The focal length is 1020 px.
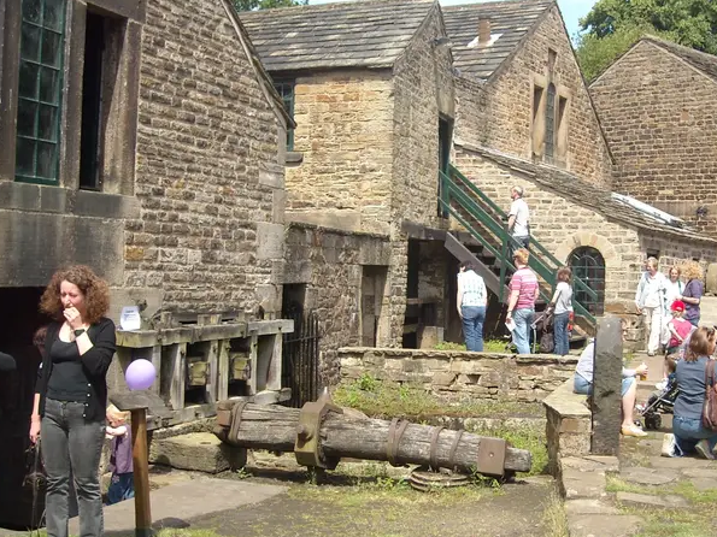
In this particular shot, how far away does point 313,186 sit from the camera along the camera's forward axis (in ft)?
56.3

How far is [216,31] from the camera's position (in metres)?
11.7

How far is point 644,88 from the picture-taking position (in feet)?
95.8

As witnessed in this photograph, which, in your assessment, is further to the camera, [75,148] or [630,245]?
[630,245]

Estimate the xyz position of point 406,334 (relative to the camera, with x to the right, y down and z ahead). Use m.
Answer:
(0.90, 1.23, 19.05)

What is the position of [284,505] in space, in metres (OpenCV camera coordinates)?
(-0.60, 1.94, 8.37)

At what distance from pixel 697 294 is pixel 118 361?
817cm

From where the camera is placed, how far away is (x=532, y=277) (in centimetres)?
1500

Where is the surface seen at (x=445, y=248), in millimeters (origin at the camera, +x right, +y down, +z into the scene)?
(1678, -384, 19652)

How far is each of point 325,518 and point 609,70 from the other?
24462mm

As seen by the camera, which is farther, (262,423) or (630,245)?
(630,245)

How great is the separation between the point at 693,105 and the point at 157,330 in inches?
849

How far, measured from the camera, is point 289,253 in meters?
13.6

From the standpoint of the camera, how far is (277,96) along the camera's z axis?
12809 millimetres

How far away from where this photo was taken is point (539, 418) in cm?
1290

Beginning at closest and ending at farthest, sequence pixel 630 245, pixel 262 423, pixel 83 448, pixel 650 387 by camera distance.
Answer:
pixel 83 448, pixel 262 423, pixel 650 387, pixel 630 245

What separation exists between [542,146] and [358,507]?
17162 millimetres

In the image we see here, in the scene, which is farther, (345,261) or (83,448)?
(345,261)

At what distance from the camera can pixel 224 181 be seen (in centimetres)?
1185

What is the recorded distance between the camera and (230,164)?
39.2ft

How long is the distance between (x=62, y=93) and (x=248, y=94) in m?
3.09

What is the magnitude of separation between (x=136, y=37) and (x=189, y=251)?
2314mm

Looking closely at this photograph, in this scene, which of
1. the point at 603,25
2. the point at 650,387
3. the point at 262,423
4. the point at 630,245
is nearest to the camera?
the point at 262,423
